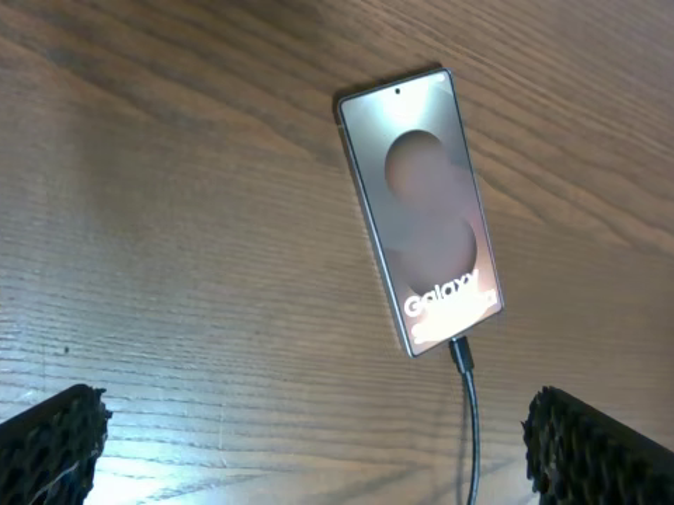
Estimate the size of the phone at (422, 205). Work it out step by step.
Physical size ≈ 16.0 cm
Edge pixels: (391, 82), (455, 336)
Size in pixels = √((455 − 391)² + (336 − 82)²) = 262 px
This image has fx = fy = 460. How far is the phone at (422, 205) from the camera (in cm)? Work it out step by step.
Distance from the camera = focal length × physical size ÷ size in pixels = 460 × 16.0 ÷ 262 = 28.1 cm
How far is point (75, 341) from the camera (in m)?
0.21
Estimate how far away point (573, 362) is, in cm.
35.6
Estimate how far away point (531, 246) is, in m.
0.32
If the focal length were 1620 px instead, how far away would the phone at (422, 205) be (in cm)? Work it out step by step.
Distance from the camera = focal length × physical size ÷ size in pixels = 1620 × 16.0 ÷ 262 = 98.9 cm
